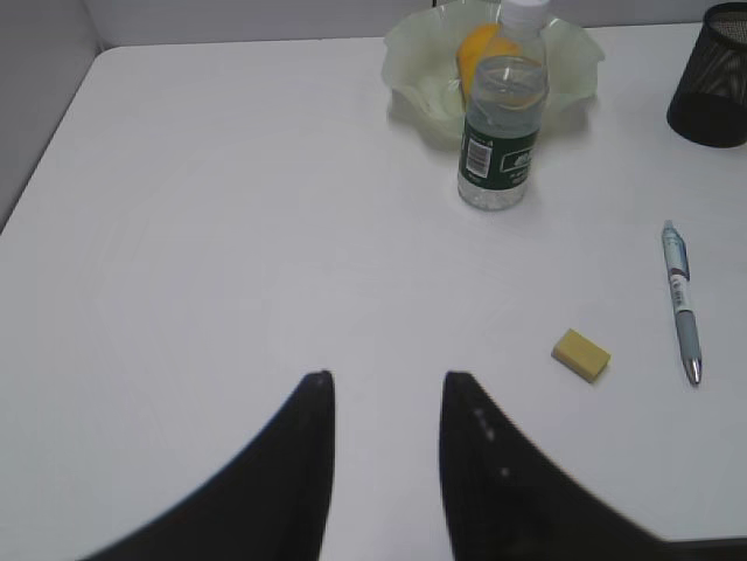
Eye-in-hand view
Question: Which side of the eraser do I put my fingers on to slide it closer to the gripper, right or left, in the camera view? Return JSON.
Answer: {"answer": "right"}

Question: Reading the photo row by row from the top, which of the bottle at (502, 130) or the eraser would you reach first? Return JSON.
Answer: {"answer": "the bottle"}

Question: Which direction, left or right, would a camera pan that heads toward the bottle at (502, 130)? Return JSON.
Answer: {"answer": "right"}

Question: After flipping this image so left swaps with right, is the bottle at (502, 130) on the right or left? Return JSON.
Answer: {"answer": "left"}

